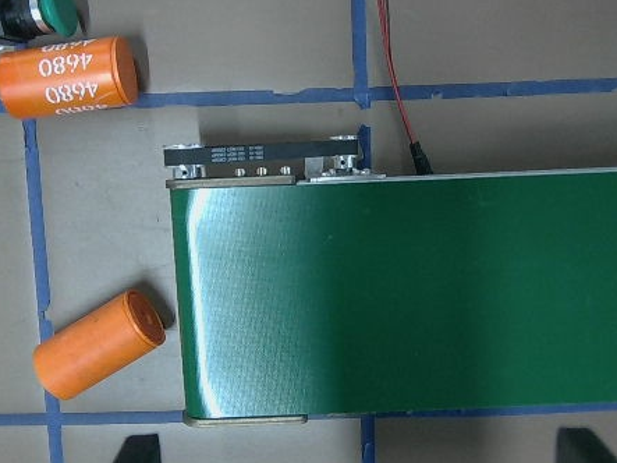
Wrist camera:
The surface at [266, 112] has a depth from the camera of 45.8 centimeters.
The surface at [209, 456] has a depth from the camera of 50.1 centimeters.
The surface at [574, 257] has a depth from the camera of 40.6 centimeters.
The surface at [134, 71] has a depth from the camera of 44.5 centimeters.
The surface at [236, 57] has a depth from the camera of 45.2 centimeters.
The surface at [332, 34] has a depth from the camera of 44.9 centimeters.
